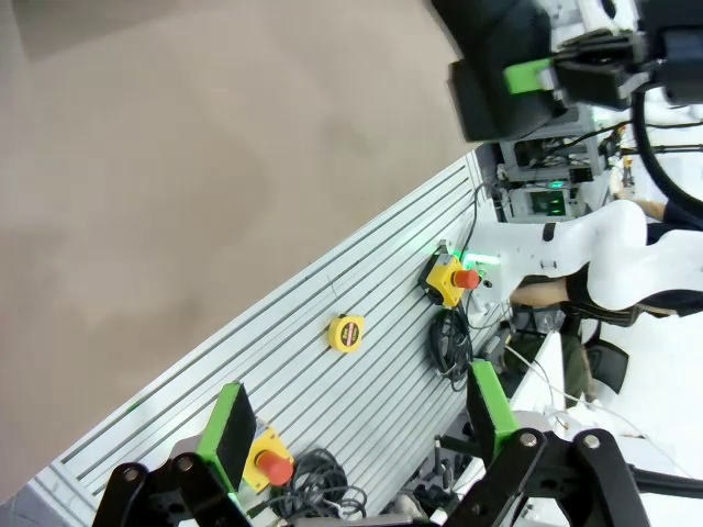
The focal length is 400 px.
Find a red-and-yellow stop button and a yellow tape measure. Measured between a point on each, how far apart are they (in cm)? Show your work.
Red-and-yellow stop button: at (453, 280), depth ~ 76.1 cm
Yellow tape measure: at (346, 333), depth ~ 63.6 cm
Offset across the image ~ 22.1 cm
Depth offset = 76.1 - 63.6 = 12.5 cm
Distance = sqrt(offset across the image**2 + depth offset**2) = sqrt(22.1**2 + 12.5**2) = 25.4 cm
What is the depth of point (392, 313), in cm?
73.8
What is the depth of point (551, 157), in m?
2.470
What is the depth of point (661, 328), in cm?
229.8
